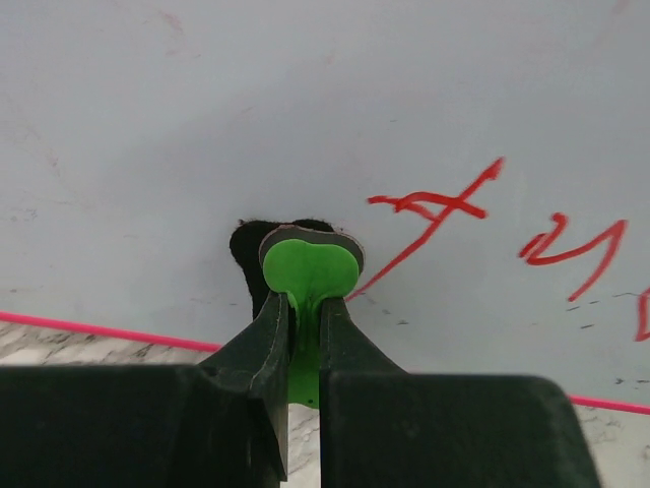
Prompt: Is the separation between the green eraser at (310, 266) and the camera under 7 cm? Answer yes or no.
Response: No.

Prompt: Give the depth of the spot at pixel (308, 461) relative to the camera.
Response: 22.0 cm.

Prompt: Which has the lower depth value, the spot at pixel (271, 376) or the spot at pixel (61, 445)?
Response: The spot at pixel (61, 445).

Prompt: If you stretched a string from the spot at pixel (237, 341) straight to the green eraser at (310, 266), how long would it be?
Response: 3.4 cm.

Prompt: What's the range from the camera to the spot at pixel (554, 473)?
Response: 2.9 cm.

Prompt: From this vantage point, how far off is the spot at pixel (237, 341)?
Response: 9.8 cm.

